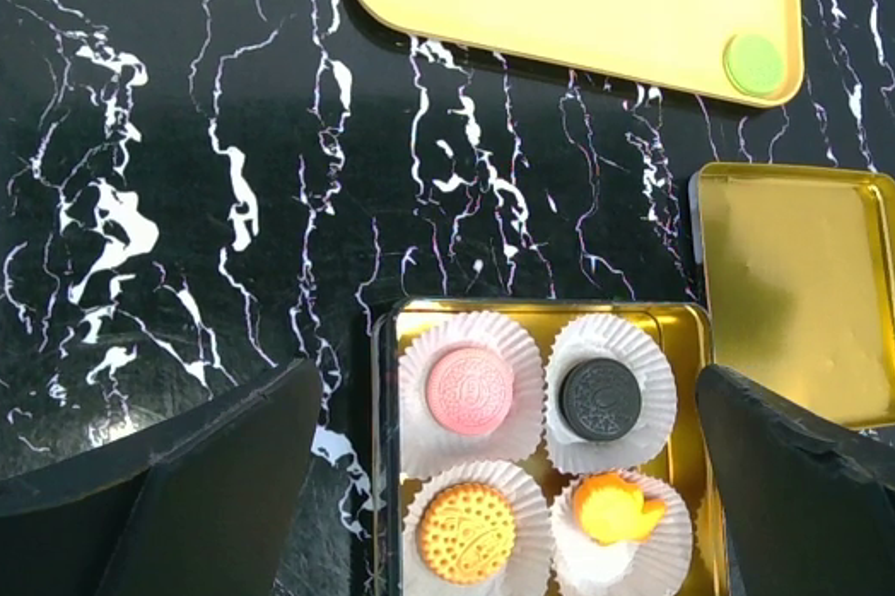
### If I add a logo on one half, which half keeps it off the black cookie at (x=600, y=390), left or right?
left

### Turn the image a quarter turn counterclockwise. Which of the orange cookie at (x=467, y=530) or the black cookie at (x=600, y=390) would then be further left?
the black cookie

